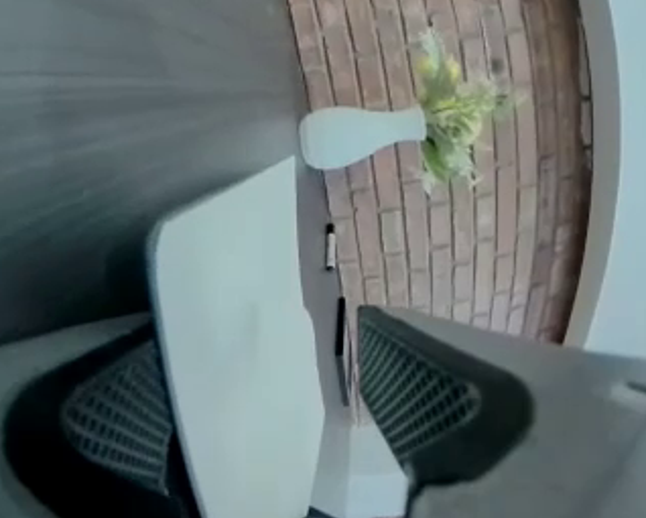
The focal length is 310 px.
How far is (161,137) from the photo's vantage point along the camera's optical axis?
11.2 centimetres

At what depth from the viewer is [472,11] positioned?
19.80 inches

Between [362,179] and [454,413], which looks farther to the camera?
[362,179]

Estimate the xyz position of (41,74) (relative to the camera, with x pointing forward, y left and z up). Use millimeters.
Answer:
(52, 76, 45)

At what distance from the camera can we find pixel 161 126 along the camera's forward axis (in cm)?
11.2

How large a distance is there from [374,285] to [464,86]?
0.560m

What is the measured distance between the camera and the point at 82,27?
0.201 feet

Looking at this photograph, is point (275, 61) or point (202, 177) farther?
point (275, 61)

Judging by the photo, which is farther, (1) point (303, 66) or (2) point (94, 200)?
(1) point (303, 66)

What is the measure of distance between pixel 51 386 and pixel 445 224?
2.637ft

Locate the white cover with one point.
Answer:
(238, 342)

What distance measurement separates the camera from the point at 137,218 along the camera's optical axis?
10.0 centimetres

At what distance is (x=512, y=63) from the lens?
1.832 ft

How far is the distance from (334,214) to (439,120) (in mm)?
367

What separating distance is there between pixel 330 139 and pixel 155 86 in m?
0.381

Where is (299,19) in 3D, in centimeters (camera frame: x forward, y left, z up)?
(52.1, 3.6, 50.4)

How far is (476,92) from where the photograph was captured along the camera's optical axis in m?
0.397

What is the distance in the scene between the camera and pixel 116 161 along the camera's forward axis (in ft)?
0.286
